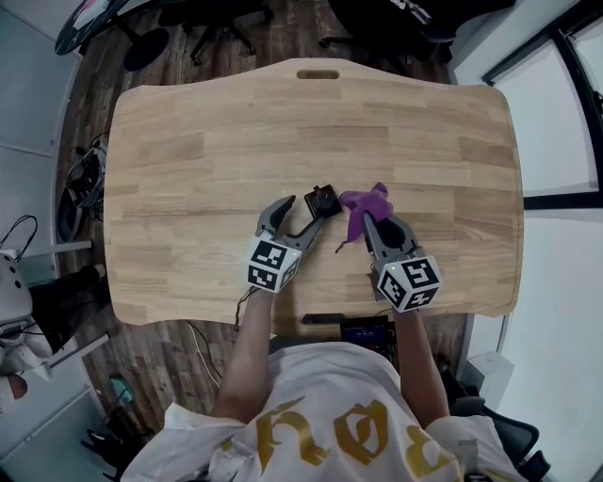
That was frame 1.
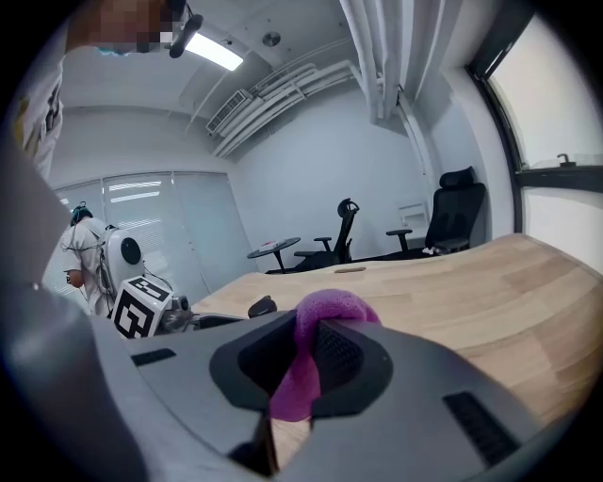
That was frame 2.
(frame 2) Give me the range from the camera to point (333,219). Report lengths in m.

about 2.05 meters

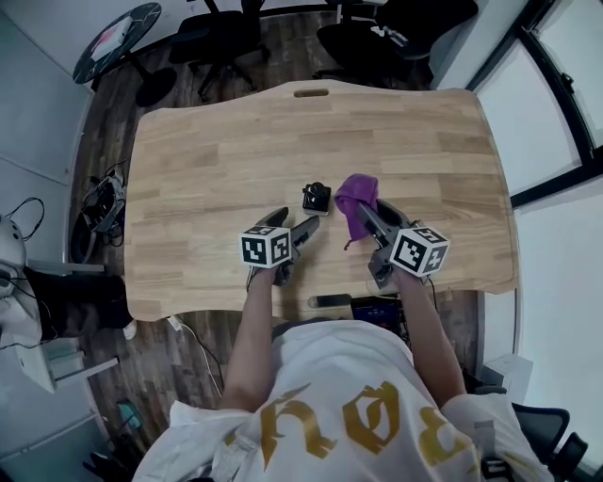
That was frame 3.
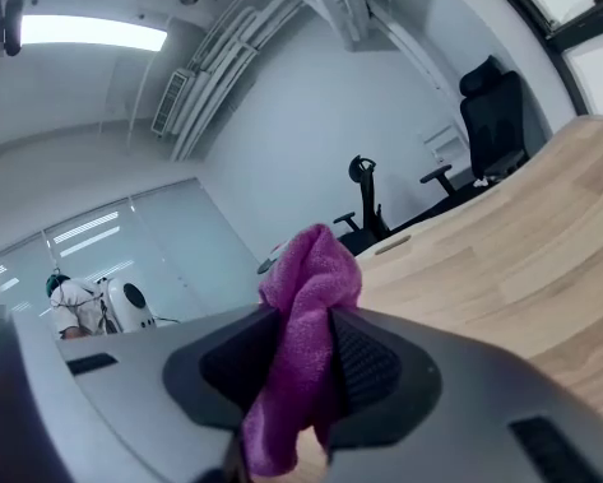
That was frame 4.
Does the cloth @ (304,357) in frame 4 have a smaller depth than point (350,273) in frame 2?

yes

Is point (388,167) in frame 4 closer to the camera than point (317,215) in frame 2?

yes

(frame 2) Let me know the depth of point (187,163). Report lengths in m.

about 1.77 meters

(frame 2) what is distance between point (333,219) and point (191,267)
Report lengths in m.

about 2.21 meters

